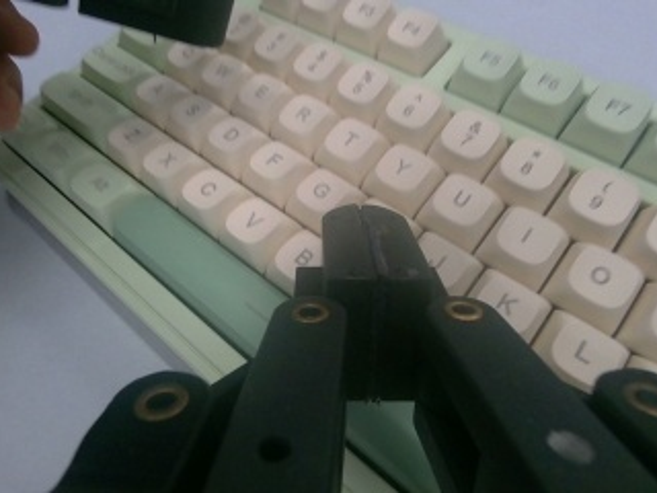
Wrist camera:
| the surface at (249,25) camera distance | 160 mm |
| the surface at (456,192) distance from viewpoint | 120 mm |
| the surface at (567,362) vs the surface at (196,111) nearer | the surface at (567,362) |
| depth of the surface at (204,374) | 113 mm |
| more distant: the surface at (446,175) or the surface at (81,118) | the surface at (81,118) |
| estimated 3D distance, the surface at (196,111) to the surface at (81,118) | 42 mm |
